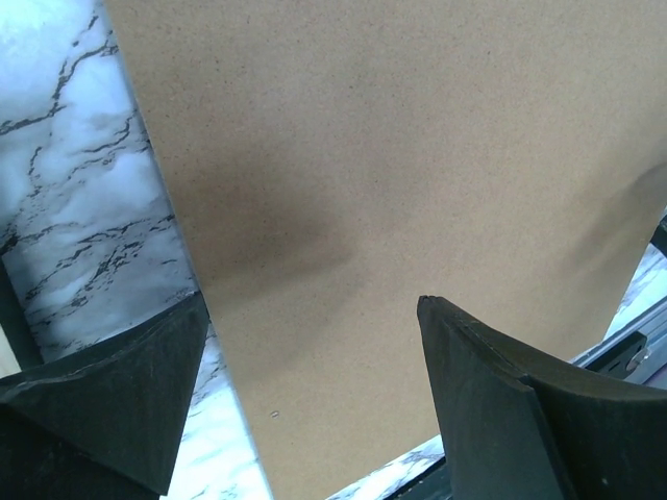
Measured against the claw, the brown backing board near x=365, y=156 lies right.
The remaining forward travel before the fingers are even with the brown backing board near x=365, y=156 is 41 millimetres.
